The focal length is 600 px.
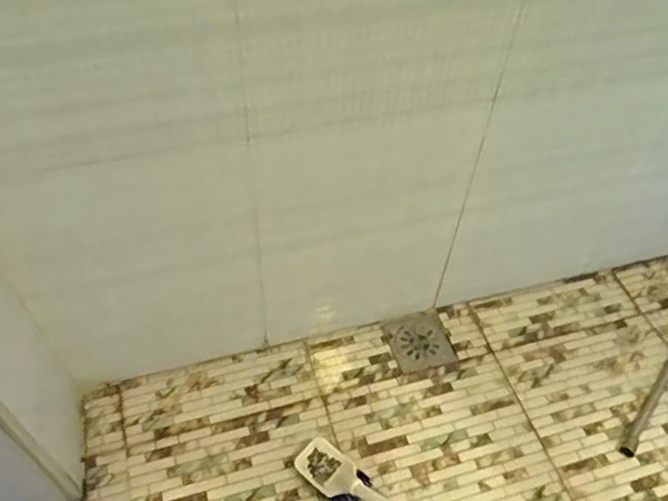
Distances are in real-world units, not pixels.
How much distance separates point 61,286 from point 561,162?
726mm

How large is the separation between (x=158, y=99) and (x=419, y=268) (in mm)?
542

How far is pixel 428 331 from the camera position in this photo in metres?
1.041

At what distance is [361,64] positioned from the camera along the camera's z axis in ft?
2.071

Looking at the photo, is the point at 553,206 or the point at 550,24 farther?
the point at 553,206

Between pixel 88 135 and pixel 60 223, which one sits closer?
pixel 88 135

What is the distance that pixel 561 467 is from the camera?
89.6 centimetres

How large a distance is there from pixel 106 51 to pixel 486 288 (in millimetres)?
766

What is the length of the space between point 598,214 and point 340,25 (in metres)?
0.675

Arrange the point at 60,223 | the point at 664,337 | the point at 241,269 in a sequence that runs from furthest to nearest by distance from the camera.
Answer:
the point at 664,337, the point at 241,269, the point at 60,223

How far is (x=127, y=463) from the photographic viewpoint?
874mm

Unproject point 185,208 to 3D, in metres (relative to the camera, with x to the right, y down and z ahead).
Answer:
(-0.180, -0.051, 0.724)

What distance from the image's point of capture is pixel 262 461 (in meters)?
0.882

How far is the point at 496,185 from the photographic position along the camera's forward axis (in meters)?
0.883

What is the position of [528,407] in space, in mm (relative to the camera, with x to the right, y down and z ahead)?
(310, 250, 954)

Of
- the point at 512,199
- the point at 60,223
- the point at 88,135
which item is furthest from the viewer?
the point at 512,199

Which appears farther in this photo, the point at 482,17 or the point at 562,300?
the point at 562,300

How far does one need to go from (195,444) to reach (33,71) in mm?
585

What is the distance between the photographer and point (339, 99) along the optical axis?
66.0cm

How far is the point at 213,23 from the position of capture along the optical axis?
0.553 metres

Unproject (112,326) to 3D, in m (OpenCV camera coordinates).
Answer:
(-0.321, 0.110, 0.864)

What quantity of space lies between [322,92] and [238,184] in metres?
0.150

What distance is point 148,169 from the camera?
2.178ft
